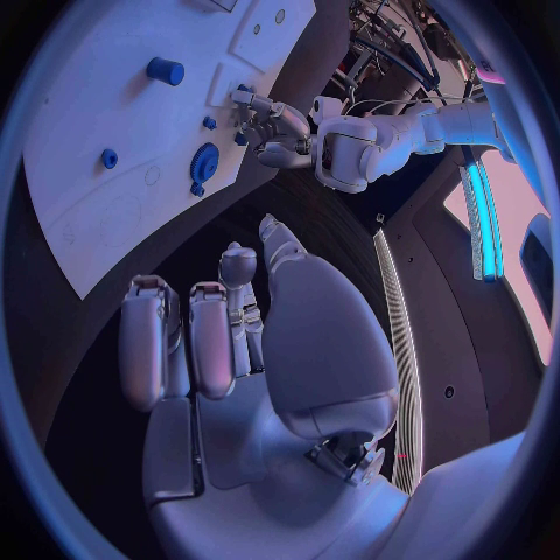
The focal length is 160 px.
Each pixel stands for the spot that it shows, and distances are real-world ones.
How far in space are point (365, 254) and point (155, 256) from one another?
226.2 cm

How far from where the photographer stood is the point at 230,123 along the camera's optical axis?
218mm

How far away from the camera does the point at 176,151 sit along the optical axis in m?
0.162

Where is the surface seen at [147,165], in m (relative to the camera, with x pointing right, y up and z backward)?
(-0.153, 0.111, -0.132)

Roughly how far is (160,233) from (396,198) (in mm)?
3448

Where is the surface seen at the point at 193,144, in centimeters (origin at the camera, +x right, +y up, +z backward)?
(-12.1, 16.1, -18.0)

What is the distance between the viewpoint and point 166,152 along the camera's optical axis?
14.6 cm

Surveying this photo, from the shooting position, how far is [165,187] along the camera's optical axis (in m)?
0.183

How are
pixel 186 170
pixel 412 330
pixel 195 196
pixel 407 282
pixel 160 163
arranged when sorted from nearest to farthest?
pixel 160 163 → pixel 186 170 → pixel 195 196 → pixel 412 330 → pixel 407 282

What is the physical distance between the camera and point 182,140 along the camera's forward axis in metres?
0.159

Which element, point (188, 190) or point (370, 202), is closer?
point (188, 190)

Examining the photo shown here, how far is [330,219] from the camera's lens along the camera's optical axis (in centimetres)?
166.7

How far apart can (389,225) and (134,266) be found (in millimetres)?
3470

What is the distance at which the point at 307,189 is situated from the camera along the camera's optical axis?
5.336ft

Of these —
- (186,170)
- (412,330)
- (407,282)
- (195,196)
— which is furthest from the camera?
(407,282)

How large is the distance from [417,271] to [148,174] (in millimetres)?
2411

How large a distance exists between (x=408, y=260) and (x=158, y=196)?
2.575 m

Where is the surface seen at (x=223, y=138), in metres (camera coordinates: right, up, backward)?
(-0.094, 0.207, -0.233)

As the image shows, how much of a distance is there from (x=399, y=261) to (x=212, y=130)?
2.589 m

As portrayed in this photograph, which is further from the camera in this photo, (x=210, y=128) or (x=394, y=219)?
(x=394, y=219)

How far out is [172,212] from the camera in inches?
9.18

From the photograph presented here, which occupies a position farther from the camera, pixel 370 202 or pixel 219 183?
pixel 370 202

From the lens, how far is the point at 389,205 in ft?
7.825
